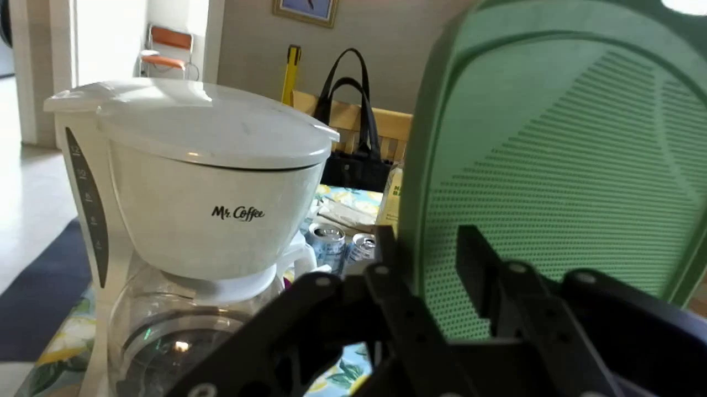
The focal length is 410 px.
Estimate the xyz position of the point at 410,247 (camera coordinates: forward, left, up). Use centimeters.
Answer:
(16.9, -2.3, -1.9)

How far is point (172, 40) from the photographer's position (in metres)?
2.744

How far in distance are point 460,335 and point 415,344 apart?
0.375 feet

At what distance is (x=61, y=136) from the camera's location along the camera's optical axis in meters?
0.295

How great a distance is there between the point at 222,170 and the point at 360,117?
3.649 ft

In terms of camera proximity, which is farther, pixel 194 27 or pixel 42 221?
pixel 194 27

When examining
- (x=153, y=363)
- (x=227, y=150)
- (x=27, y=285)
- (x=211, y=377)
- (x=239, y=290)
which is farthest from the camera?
(x=27, y=285)

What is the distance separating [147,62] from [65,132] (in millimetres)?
2839

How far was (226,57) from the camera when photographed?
8.875 ft

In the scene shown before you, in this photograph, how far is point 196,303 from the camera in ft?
0.957

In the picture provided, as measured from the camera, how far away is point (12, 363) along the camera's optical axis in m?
1.052

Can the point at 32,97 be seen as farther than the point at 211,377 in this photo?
Yes

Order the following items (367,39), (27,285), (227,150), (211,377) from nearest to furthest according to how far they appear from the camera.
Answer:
(211,377) < (227,150) < (27,285) < (367,39)

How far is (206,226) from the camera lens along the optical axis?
0.247 m

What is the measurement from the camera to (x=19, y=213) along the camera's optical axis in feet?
5.222

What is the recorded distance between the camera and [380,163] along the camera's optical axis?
1.270m

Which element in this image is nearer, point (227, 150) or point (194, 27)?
point (227, 150)

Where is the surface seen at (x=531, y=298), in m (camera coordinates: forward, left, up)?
(0.103, -0.045, -0.025)

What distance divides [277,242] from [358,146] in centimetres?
105.2

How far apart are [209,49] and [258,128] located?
272.8 centimetres

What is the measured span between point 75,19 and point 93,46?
7.79 inches

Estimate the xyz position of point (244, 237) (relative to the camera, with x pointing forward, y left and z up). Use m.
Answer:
(0.258, 0.071, -0.023)

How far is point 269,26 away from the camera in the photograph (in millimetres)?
2638
